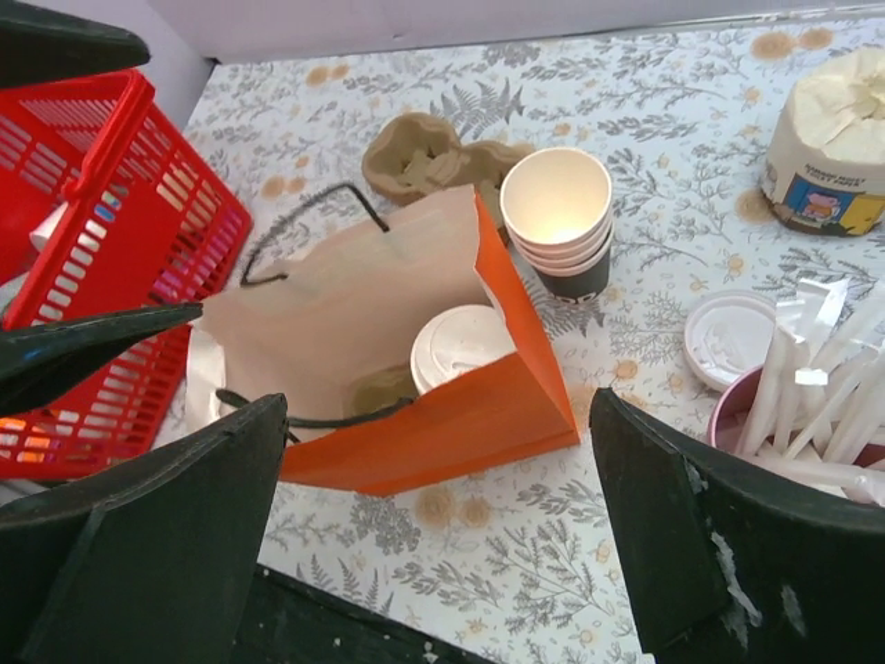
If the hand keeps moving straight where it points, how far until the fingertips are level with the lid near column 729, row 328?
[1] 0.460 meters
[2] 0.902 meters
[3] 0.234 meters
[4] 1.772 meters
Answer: [3]
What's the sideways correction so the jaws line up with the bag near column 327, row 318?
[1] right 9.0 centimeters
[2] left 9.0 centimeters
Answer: [2]
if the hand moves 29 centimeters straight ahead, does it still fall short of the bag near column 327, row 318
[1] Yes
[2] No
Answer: [2]
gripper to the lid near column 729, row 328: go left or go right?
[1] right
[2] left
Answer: [1]
